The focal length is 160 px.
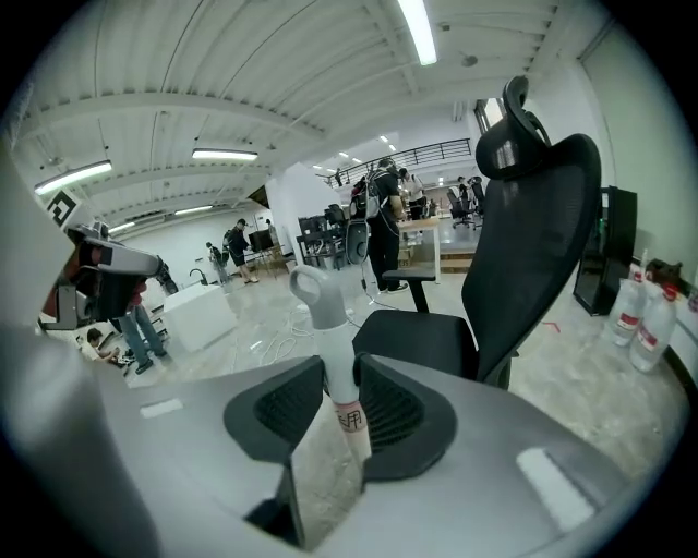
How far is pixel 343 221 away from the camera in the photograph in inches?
146.83

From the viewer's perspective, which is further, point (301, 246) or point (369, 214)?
point (301, 246)

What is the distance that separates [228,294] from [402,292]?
3.842m

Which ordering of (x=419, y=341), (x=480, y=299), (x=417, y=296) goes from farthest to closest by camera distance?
(x=417, y=296), (x=419, y=341), (x=480, y=299)

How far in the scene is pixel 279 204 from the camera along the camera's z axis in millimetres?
4258

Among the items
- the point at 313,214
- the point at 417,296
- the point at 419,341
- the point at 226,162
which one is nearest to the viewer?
the point at 419,341

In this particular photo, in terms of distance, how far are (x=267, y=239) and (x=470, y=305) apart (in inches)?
168.15

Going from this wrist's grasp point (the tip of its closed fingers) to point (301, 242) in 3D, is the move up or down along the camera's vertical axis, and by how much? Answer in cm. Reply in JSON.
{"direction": "up", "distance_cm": 87.6}

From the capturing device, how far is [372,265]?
6.370 feet

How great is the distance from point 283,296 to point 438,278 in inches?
91.78

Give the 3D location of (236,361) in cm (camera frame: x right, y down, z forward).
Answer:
(-101.8, 79.3, 125.5)

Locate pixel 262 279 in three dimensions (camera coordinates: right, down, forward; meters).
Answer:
(-2.231, 0.108, 4.096)

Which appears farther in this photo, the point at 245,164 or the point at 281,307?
the point at 245,164

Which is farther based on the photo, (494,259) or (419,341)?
(419,341)

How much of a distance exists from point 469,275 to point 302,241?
3.497 meters

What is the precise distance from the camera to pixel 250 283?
3.950 metres

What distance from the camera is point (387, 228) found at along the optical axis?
63.29 inches

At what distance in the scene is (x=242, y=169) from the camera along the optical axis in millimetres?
3123

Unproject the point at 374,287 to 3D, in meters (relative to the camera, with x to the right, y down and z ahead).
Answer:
(0.385, 0.160, 2.230)

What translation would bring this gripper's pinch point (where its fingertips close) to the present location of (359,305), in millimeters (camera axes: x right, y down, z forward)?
(152, 289, 1730)

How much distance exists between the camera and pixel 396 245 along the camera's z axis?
67.97 inches

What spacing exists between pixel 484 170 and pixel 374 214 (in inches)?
47.43

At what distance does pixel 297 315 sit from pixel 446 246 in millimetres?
2573

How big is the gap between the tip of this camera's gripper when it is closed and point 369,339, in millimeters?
629

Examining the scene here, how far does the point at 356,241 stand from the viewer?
1697mm

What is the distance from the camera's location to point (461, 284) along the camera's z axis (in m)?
1.721

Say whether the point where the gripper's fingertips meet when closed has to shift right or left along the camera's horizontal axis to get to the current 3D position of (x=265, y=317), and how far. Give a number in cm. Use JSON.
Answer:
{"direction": "left", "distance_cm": 105.1}
